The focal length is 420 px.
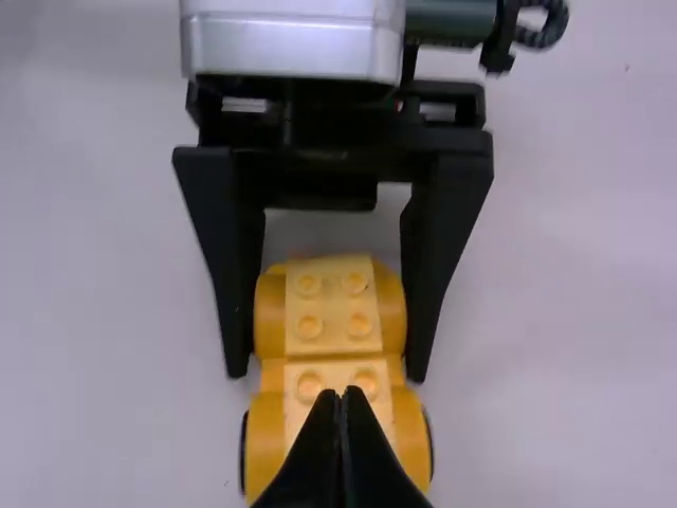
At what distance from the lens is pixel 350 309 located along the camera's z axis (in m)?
0.14

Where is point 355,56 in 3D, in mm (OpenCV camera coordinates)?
(3, -38, 78)

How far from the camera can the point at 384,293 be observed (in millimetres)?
145

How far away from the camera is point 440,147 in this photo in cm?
13.1

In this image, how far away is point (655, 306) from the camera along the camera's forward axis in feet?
0.65

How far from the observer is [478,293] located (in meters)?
0.20

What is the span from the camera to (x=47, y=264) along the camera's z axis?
7.45 inches

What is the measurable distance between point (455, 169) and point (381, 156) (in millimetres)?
24

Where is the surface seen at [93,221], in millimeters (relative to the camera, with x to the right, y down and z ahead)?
(-122, -18, 204)

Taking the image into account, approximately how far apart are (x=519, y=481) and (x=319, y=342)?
92mm

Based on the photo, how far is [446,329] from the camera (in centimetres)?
18.3

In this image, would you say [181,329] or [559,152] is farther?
[559,152]

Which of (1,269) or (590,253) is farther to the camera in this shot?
(590,253)

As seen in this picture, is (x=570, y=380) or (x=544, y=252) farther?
(x=544, y=252)

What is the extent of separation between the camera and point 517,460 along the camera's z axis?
0.15 m

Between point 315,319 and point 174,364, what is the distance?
70mm

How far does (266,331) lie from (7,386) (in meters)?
0.11

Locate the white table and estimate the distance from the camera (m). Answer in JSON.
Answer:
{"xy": [95, 318], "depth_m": 0.176}
